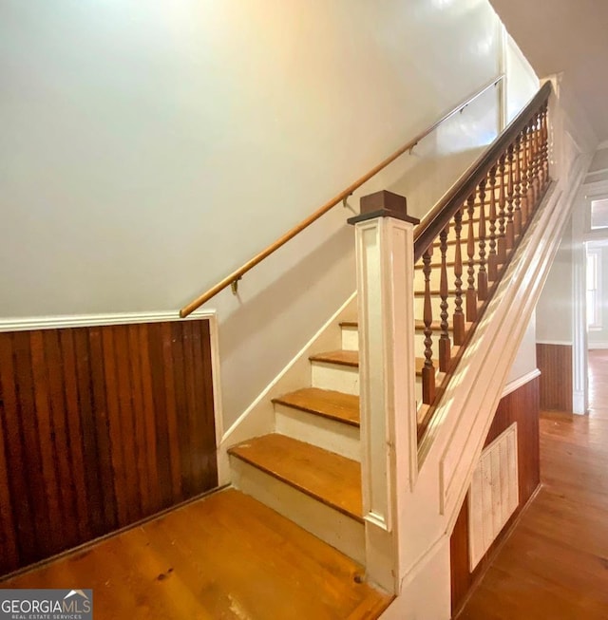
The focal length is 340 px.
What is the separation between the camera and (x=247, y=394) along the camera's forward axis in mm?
1729

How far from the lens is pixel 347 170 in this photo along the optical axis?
7.07 feet

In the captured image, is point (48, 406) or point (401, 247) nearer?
point (401, 247)

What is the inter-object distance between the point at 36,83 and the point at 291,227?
3.74ft

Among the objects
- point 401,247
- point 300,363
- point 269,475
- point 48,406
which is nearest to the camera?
point 401,247

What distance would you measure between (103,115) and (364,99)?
1.64 metres

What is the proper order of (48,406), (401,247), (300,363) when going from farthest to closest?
(300,363) → (48,406) → (401,247)

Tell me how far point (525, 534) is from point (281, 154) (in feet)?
7.90

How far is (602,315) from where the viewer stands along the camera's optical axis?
26.8 ft

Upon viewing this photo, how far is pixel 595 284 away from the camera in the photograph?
8.12m

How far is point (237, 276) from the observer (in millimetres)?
1534

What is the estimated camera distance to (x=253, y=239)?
67.4 inches

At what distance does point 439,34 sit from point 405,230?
2778 mm

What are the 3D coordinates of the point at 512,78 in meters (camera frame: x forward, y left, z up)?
(3.82, -2.32, 2.58)

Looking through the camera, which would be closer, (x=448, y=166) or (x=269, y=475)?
(x=269, y=475)

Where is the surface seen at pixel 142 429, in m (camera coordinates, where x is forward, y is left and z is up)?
(1.38, 0.65, -0.48)

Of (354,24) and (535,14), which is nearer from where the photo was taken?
(535,14)

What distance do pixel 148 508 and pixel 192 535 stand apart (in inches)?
9.4

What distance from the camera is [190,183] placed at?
4.94ft

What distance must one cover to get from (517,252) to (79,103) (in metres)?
2.01

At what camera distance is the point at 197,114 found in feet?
4.99

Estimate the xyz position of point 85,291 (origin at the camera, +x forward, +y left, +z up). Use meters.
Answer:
(1.25, 0.79, 0.07)

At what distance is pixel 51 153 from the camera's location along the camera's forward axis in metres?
1.17
